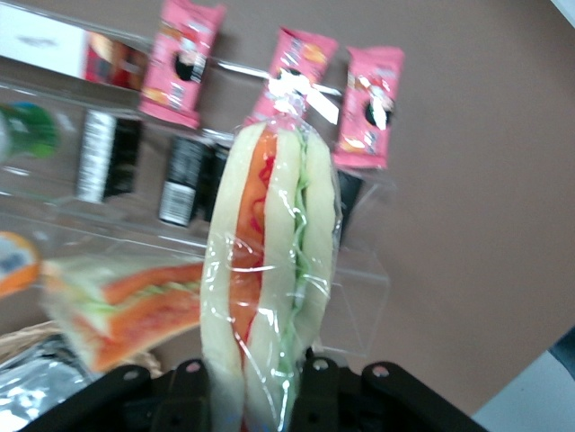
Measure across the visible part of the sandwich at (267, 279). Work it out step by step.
Real size ≈ 4.6 cm
Edge pixels: (203, 269), (330, 289)
Size in pixels = √((330 - 203)² + (289 - 269)²) = 129 px
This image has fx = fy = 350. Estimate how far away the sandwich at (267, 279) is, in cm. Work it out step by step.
Distance = focal length · real size / size in pixels = 350 · 4.6 / 129 = 12.5 cm
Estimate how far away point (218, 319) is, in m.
0.114
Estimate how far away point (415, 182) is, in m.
0.433
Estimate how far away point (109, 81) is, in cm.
30.2
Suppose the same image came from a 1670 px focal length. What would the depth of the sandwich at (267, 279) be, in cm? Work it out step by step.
Distance = focal length · real size / size in pixels = 1670 · 4.6 / 129 = 59.6 cm
